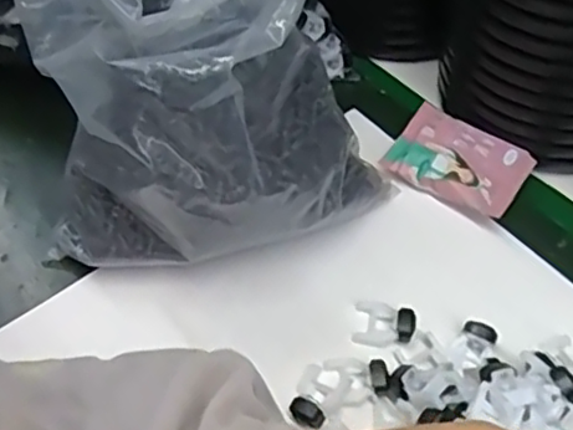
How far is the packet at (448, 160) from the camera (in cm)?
42.1
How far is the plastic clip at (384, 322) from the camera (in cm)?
35.6
